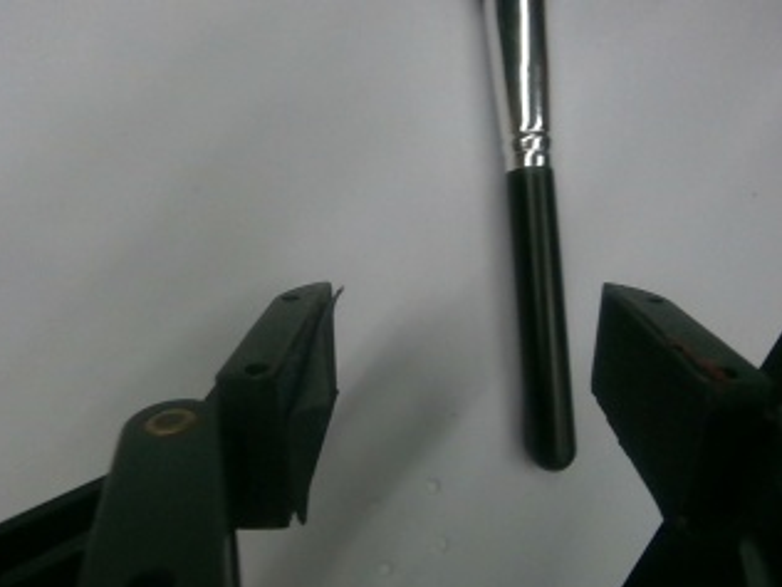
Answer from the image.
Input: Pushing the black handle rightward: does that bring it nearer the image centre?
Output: no
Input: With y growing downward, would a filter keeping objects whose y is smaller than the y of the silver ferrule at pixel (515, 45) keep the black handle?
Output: no
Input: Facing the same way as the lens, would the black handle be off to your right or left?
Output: right
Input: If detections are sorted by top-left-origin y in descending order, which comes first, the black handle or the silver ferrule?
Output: the black handle
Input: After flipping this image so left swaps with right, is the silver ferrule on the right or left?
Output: left
